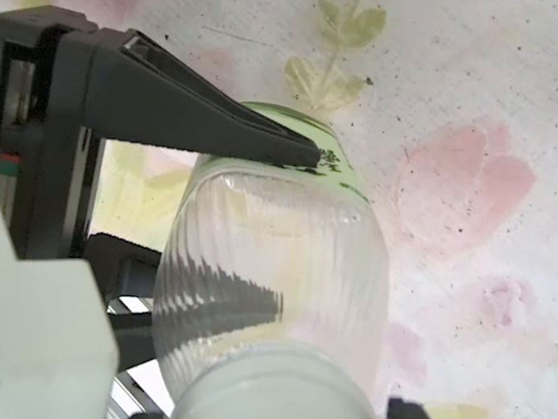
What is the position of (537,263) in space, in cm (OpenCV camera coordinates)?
(12.4, 2.2, 26.8)

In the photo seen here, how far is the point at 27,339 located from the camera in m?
0.085

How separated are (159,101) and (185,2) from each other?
0.157m

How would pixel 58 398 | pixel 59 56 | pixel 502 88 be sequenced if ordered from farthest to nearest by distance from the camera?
pixel 502 88, pixel 59 56, pixel 58 398

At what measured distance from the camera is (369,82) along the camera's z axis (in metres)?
0.269

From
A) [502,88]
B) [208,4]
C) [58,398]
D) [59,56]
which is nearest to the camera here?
[58,398]

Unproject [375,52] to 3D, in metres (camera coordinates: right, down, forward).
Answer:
(0.048, -0.074, 0.264)

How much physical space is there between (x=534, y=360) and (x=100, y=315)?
9.69 inches

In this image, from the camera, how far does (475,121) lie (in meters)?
0.260

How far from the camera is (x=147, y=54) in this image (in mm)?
171

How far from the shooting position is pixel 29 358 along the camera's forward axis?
82 millimetres

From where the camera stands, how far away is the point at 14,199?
14.7 cm

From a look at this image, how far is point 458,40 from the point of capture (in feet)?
0.831

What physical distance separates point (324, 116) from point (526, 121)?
9.6 cm

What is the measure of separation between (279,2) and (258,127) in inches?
5.12

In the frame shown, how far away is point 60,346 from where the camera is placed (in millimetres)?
86

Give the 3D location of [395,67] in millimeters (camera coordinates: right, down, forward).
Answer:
(58, -67, 264)

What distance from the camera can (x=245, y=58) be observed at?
28.2cm

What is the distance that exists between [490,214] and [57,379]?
0.230 meters

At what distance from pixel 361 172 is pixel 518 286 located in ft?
0.299

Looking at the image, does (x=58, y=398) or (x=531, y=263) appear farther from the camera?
(x=531, y=263)

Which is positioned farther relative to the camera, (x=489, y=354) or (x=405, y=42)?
(x=489, y=354)

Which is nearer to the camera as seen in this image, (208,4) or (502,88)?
(502,88)
